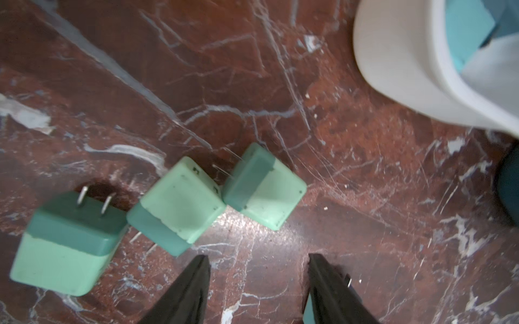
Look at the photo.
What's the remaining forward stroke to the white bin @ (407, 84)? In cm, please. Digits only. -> 5.0
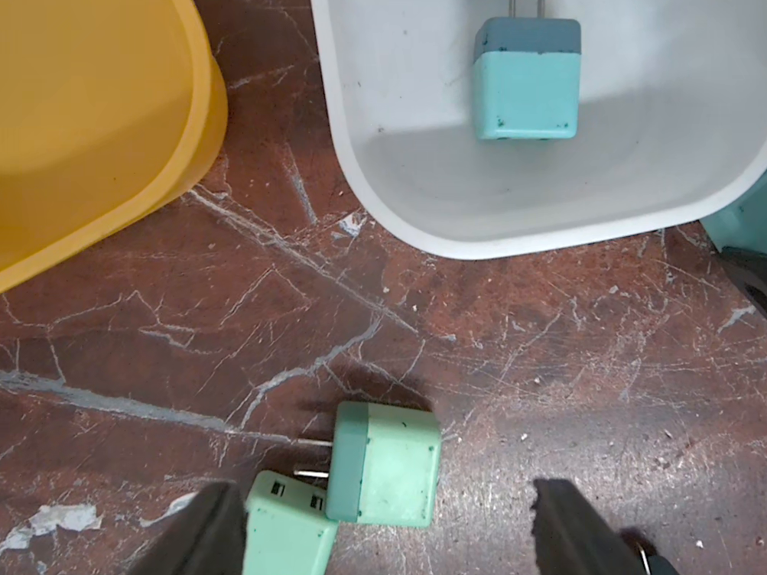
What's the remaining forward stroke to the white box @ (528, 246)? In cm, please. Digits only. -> 9.0
